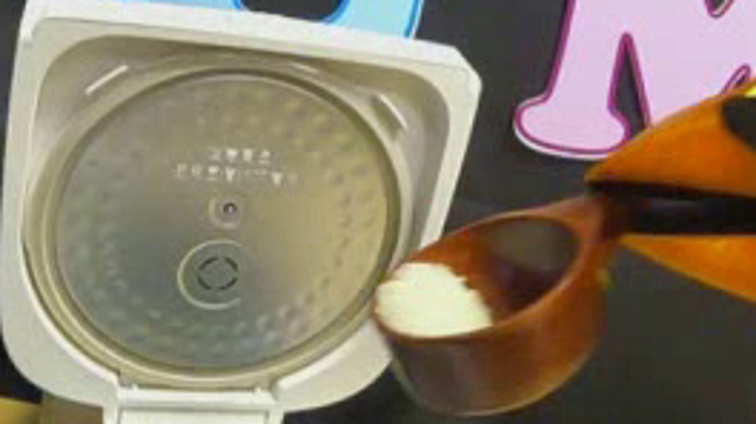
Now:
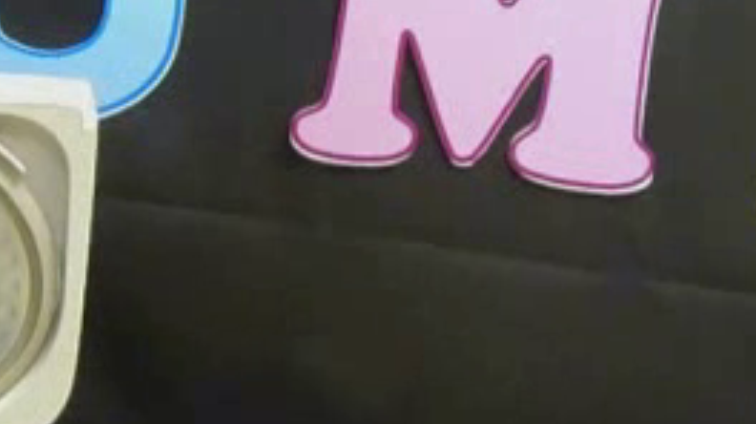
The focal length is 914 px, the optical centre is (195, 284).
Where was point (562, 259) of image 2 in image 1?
hidden
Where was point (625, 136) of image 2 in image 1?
out of view
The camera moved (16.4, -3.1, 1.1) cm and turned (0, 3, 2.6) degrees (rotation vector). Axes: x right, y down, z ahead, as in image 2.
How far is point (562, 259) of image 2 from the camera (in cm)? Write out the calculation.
In image 1: hidden, so can't triangulate
Depth by eye: about 82.0 cm
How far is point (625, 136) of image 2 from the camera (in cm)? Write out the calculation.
In image 1: out of view, so can't triangulate
Depth by eye: about 78.5 cm
